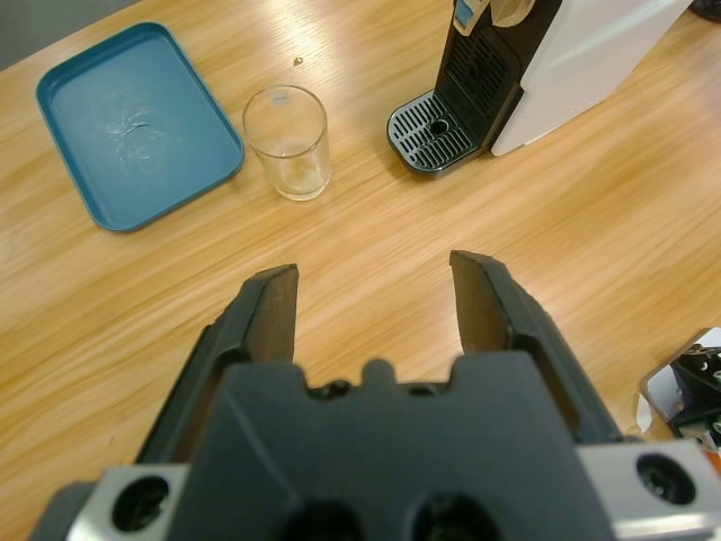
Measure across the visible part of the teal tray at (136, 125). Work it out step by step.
Physical span: about 17.3 cm
Edges: (65, 165), (206, 87)
Apparent span = sqrt((206 - 65)^2 + (165 - 87)^2) = 161 px
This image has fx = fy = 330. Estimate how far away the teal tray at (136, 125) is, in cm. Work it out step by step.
Depth = focal length * physical span / apparent span = 330 * 17.3 / 161 = 35.5 cm
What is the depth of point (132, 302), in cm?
33.1
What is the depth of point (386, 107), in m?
0.38
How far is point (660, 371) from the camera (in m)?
0.32
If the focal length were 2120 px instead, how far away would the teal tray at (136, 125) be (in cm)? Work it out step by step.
Depth = focal length * physical span / apparent span = 2120 * 17.3 / 161 = 227.8 cm
